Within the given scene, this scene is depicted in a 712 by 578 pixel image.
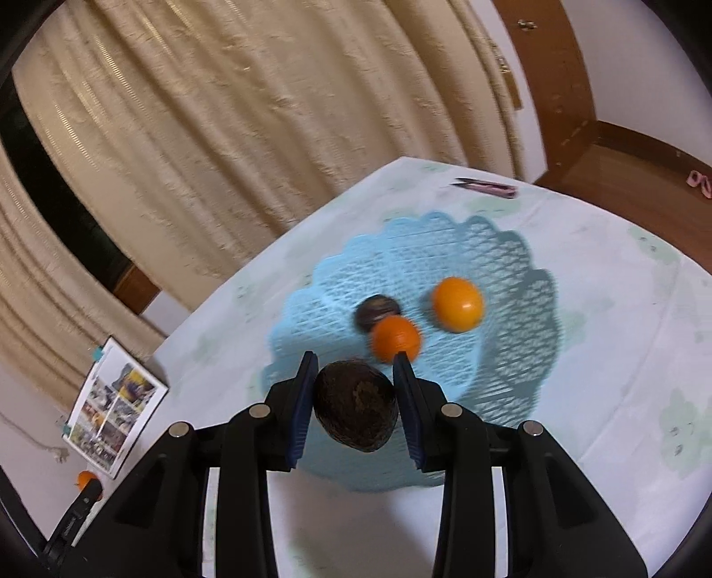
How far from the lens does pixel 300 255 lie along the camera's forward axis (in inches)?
16.36

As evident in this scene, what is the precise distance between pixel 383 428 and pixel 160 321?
85.7 centimetres

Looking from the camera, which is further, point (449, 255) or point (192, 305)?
point (192, 305)

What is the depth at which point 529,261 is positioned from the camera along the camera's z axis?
15.0 centimetres

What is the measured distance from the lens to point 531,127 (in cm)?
92.1

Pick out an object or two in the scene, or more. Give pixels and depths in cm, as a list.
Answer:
- dark avocado (354, 410): 10.1 cm
- light blue lattice fruit bowl (488, 267): 19.2 cm
- yellow-orange fruit (458, 305): 18.1 cm
- dark round fruit (376, 311): 22.3 cm

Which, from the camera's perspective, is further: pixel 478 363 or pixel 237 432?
pixel 478 363

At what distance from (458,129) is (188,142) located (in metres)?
0.76

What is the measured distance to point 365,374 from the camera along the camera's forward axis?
0.11 metres

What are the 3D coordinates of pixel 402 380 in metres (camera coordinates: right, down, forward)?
(0.018, 0.032, 0.094)

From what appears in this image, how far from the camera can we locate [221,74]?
439 mm

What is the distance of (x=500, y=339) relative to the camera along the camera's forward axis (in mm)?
169

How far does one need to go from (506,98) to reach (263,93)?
720 mm

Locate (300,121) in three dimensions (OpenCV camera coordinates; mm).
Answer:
(-115, -371, 506)

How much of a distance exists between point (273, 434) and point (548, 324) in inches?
5.55

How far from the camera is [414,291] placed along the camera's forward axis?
246 millimetres

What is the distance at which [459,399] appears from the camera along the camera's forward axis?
16.7 centimetres

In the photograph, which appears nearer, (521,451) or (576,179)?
(521,451)
